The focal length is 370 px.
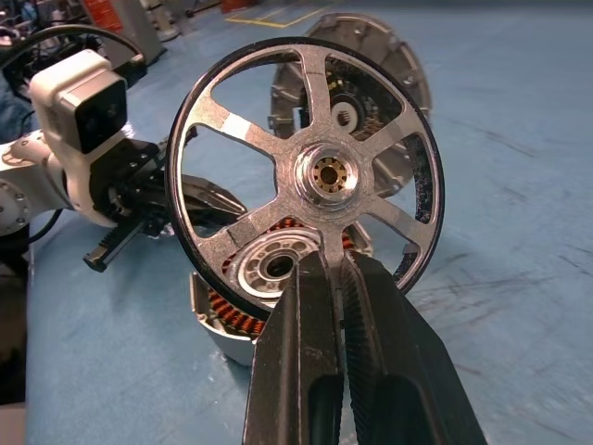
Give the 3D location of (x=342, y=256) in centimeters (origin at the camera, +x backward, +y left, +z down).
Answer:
(-9.8, -1.3, 0.9)

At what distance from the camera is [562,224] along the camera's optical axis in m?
0.196

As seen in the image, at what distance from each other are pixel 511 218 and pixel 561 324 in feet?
0.226

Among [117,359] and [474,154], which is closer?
[117,359]

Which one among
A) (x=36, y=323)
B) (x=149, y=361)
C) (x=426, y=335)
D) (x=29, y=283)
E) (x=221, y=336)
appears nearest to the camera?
(x=426, y=335)

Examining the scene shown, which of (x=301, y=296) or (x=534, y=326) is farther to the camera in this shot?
(x=534, y=326)

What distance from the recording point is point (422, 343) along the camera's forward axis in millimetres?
66

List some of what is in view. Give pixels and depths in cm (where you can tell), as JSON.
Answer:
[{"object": "housing", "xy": [227, 310]}, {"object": "spoked rotor", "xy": [328, 171], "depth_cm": 10.4}]

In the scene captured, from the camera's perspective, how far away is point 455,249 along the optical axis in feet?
0.663

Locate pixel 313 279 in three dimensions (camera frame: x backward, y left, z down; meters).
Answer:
(-0.081, -0.005, 0.012)

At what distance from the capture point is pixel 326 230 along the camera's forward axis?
10.1 cm

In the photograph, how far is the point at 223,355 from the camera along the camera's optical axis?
0.623 feet

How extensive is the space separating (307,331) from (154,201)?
0.639ft

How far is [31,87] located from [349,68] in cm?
18.3

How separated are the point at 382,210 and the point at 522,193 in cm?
16.1

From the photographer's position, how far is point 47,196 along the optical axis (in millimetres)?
284

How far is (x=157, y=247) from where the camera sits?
0.273m

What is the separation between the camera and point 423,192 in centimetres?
11.9
